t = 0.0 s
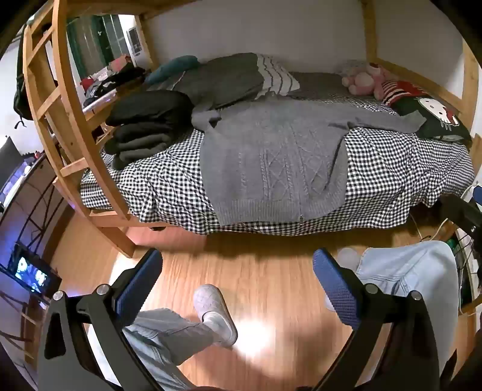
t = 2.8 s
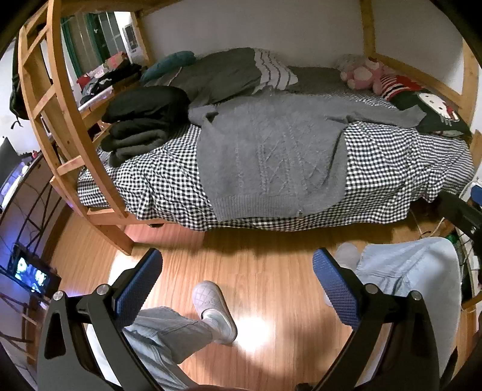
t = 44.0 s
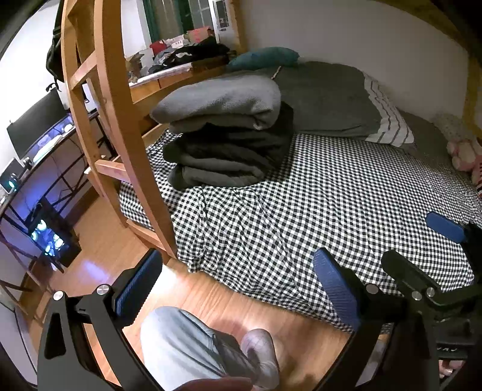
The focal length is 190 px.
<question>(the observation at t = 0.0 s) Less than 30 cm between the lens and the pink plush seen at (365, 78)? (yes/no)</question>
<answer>no</answer>
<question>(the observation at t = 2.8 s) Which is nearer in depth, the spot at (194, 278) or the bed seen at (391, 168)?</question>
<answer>bed seen at (391, 168)</answer>
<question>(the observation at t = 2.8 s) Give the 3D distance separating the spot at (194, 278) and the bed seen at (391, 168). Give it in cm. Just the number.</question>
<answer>88.3</answer>
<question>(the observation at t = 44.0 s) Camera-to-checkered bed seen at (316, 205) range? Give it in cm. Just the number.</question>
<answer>43.3</answer>
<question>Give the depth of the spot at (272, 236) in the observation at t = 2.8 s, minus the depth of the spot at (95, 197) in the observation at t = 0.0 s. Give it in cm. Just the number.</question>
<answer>28.3</answer>
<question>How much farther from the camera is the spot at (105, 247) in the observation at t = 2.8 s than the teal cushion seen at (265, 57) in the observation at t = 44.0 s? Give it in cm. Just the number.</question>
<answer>15.2</answer>
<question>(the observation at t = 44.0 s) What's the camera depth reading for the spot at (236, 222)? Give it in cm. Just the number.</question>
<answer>43.2</answer>
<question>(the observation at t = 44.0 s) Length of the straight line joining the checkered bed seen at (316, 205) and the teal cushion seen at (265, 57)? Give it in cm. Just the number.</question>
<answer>91.8</answer>
